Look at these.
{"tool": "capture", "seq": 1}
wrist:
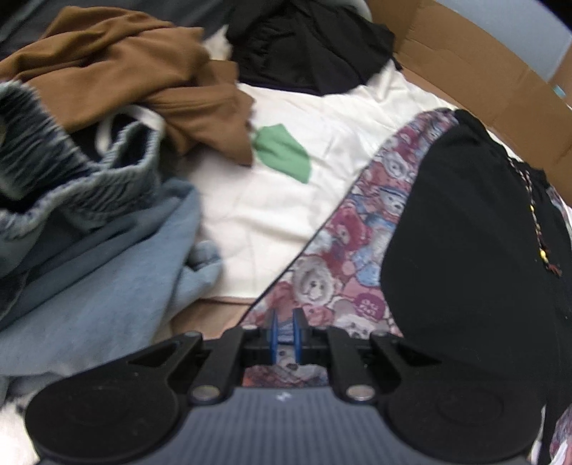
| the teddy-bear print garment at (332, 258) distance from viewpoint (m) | 0.212 |
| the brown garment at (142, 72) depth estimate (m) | 0.153 |
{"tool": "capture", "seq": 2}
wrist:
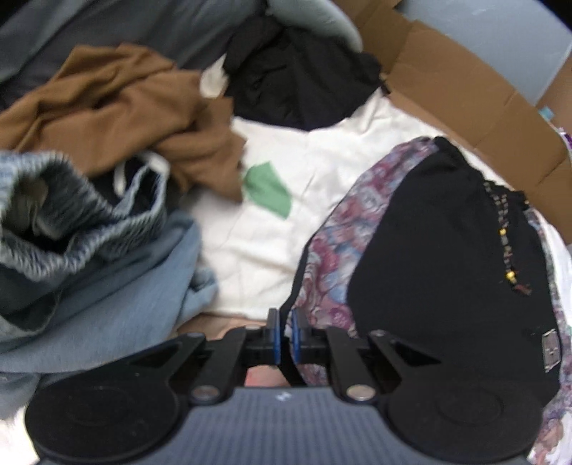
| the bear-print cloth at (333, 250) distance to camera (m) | 0.282 |
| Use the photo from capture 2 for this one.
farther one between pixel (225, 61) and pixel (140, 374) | pixel (225, 61) |
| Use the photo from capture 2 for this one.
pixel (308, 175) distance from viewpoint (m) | 0.310 |
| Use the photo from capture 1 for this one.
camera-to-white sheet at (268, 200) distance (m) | 0.220 |
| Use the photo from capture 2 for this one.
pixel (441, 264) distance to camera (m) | 0.302 |
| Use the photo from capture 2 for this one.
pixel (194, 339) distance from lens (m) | 0.089 |
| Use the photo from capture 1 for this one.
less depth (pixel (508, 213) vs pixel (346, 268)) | pixel (346, 268) |
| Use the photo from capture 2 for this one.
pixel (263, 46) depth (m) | 0.320 |
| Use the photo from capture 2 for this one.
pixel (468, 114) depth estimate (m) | 0.467 |
